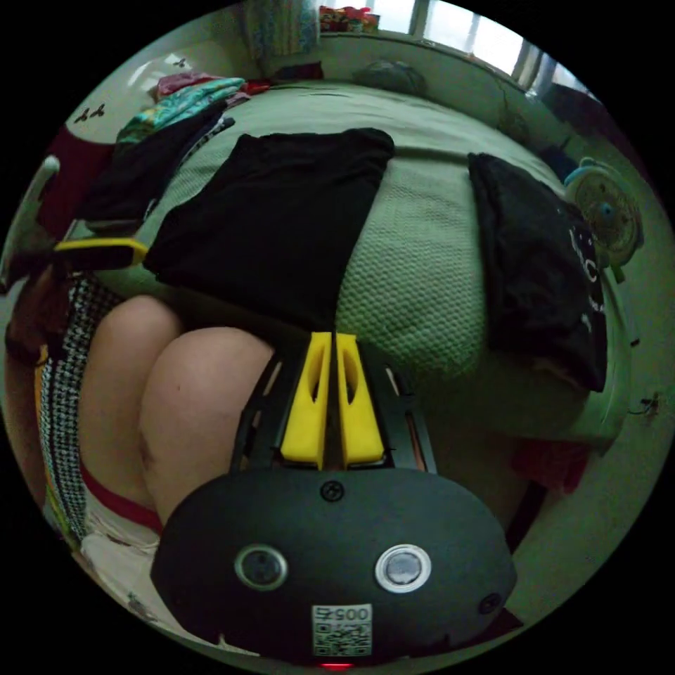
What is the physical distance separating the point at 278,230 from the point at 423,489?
246 millimetres

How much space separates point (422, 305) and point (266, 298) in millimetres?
156

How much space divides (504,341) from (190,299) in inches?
13.83

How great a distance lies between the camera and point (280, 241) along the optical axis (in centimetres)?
19.3

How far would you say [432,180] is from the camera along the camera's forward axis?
0.755 ft

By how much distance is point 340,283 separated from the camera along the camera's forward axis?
7.60 inches

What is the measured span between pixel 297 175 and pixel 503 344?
13.14 inches

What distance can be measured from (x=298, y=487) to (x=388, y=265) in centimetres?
20.1

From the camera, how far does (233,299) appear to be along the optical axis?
0.189 m

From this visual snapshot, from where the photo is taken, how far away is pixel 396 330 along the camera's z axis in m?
0.187

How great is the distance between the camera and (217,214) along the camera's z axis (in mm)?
207

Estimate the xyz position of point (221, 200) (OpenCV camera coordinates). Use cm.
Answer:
(-17.2, -20.6, 21.3)

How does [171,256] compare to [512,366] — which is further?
[171,256]

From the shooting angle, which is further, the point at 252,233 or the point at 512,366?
the point at 252,233

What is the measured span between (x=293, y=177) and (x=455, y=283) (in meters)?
0.260

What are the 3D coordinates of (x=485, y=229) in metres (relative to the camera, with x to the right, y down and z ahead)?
(0.180, -0.138, 0.178)

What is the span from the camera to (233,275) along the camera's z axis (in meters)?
0.188

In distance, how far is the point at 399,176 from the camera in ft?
0.768

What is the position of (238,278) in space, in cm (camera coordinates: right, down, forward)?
(-10.8, -6.7, 18.8)

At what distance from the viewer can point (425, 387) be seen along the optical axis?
20.0 centimetres

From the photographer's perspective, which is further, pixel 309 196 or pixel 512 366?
pixel 309 196
